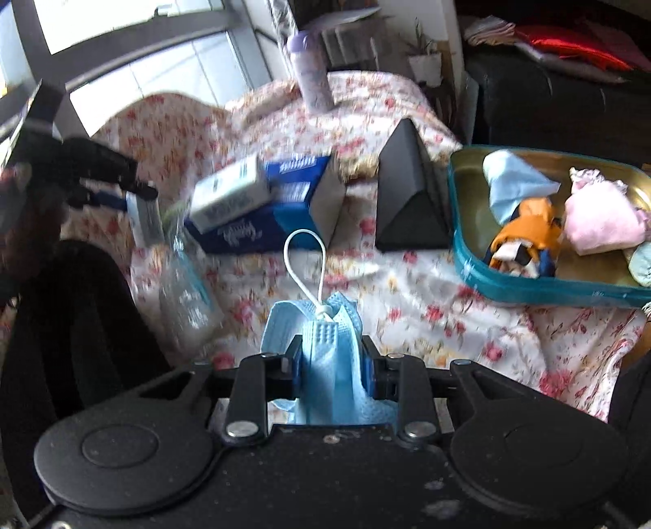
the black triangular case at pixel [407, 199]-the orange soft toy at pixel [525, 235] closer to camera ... The orange soft toy
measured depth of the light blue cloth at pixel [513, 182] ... 9.3 inches
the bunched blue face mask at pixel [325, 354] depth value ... 4.4 inches
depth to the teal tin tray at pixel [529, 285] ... 7.1 inches
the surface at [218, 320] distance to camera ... 10.2 inches
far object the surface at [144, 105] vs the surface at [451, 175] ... The surface at [144, 105]
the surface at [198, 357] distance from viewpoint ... 9.5 inches
